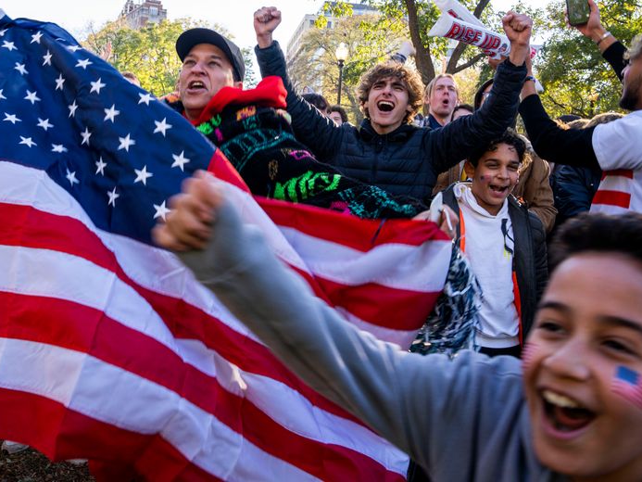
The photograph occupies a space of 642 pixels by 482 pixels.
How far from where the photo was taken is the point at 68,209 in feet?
8.22

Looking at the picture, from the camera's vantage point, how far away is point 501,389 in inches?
53.2

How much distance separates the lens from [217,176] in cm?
250

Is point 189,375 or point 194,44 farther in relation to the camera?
point 194,44

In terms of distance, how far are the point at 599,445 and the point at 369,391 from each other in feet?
1.43

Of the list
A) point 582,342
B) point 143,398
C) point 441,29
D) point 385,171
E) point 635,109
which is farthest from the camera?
point 441,29

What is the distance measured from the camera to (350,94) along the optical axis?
153 feet

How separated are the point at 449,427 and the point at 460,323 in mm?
1231

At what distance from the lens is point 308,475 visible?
2337 mm

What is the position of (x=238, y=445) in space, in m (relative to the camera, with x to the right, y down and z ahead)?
(-0.32, 0.78, 2.35)

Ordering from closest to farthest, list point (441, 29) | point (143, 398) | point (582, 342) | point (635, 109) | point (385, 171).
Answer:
1. point (582, 342)
2. point (143, 398)
3. point (635, 109)
4. point (385, 171)
5. point (441, 29)

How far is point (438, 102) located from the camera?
582 centimetres

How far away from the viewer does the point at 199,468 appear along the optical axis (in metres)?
2.29

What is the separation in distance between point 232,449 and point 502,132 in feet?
7.60

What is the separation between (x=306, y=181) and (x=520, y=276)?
1.54m

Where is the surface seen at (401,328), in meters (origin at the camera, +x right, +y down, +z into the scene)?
(0.33, 0.35, 2.50)

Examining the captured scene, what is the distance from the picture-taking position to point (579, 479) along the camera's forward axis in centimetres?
119

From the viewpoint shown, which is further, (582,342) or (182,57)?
(182,57)

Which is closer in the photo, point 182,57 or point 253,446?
point 253,446

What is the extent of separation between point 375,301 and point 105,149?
1.33m

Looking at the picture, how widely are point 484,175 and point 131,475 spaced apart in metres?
2.53

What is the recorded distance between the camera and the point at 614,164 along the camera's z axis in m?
2.83

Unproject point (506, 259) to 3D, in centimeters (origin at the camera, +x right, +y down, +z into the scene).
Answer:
(106, 10, 355)
